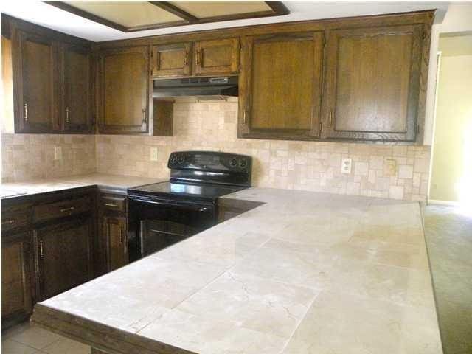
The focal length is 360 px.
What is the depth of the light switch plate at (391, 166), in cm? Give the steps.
Edges: (391, 158), (391, 176)
Physical size: about 12.4 cm
Apparent size = 176 - 158 = 18 px
Depth = focal length * physical size / apparent size = 360 * 12.4 / 18 = 248.0 cm
